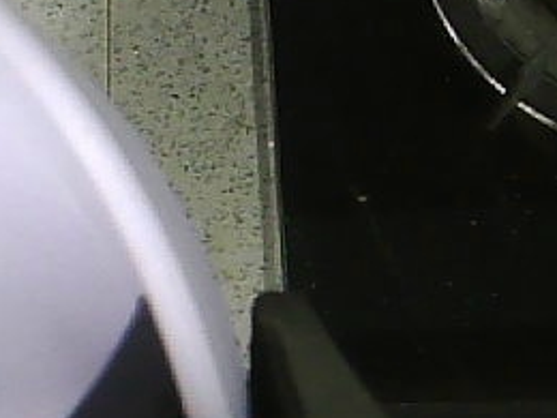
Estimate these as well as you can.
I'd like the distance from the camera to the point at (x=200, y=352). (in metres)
Around 0.101 m.
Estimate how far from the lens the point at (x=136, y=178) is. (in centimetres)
Around 10.0 cm.
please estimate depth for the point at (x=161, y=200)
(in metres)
Around 0.104 m.
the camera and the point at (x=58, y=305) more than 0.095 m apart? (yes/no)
Yes.
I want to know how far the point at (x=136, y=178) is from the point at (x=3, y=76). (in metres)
Around 0.050 m.
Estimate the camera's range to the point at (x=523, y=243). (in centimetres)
Around 36.4 cm.
